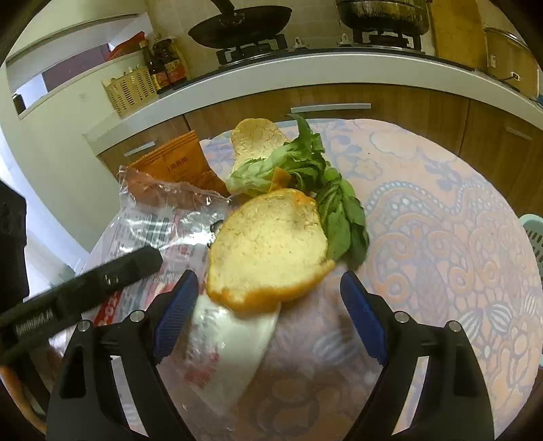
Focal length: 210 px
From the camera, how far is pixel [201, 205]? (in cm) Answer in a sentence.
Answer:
It's roughly 15.4 centimetres from the lens.
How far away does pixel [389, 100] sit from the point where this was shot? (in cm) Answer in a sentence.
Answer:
I'd estimate 28.2 centimetres.
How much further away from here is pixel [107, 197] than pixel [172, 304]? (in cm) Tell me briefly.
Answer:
48.2 centimetres more distance.
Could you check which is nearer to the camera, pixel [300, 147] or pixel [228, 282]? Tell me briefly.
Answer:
pixel [228, 282]
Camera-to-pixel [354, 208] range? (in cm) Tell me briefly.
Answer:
About 14.1 centimetres.
